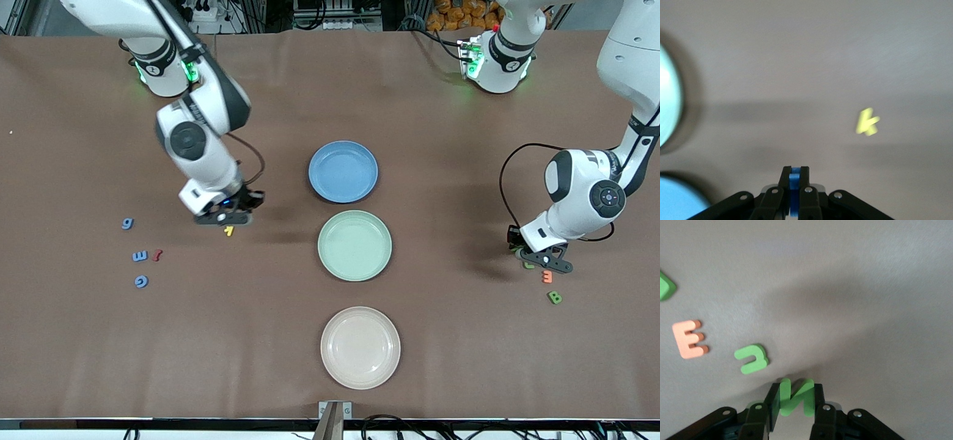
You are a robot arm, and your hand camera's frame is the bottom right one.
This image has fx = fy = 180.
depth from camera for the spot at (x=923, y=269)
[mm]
156 mm

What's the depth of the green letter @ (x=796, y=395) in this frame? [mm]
153 mm

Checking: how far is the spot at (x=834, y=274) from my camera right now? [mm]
154 mm

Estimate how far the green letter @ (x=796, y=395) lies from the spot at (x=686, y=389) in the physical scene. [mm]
104 mm

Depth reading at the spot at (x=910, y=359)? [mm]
167 mm

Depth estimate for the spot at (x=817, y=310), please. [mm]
158 mm

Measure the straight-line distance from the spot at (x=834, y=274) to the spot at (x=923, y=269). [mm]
79 mm

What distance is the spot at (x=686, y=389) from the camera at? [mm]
164 mm

